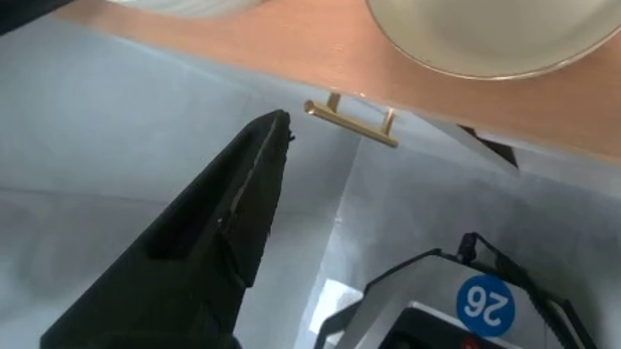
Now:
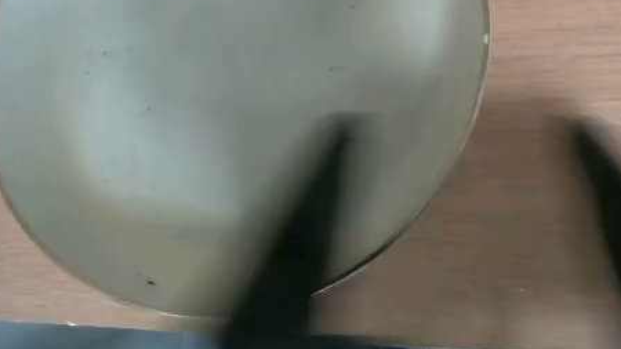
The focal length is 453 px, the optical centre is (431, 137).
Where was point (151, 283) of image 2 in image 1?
[424, 61]
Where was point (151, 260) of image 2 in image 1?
[424, 51]
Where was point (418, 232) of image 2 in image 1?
[594, 72]
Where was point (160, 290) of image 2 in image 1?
[429, 66]
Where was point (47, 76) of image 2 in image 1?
out of view
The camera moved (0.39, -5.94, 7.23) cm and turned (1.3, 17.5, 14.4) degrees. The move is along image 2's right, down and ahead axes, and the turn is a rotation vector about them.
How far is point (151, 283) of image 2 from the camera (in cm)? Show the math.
Same point in image 1: (424, 61)
Lens distortion: small
Without the rotation = (424, 61) rotated by (-1.3, -17.5, -14.4) degrees = (263, 90)
Shift in y = 90 - 283 = -193 px
Pixels from centre = 90 - 137 = -47 px
Depth = (focal length · move down - pixels from centre · move ahead) / shift = (453 · (-5.94) - (-47) · 7.23) / (-193) = (-2690.82 - (-339.81)) / (-193) = -2351.01 / (-193) = 12.2 cm
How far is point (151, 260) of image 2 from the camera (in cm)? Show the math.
Same point in image 1: (424, 51)
Lens distortion: small
Without the rotation = (424, 51) rotated by (-1.3, -17.5, -14.4) degrees = (261, 79)
Shift in y = 79 - 260 = -181 px
Pixels from centre = 79 - 137 = -58 px
Depth = (focal length · move down - pixels from centre · move ahead) / shift = (453 · (-5.94) - (-58) · 7.23) / (-181) = (-2690.82 - (-419.34)) / (-181) = -2271.48 / (-181) = 12.5 cm
